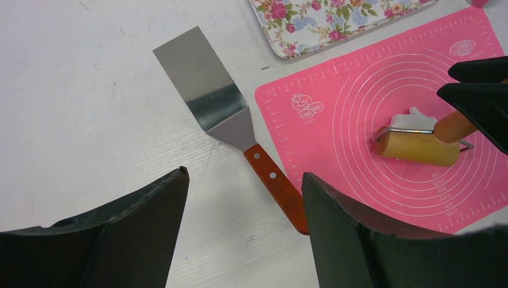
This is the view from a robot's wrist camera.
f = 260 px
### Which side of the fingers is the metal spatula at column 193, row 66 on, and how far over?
left 3.1 inches

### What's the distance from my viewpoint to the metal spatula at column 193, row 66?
13.8 inches

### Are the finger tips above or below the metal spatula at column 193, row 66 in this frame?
below

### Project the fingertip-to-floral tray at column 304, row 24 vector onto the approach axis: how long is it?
11.4 inches

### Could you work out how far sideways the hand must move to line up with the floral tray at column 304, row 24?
right 3.0 inches

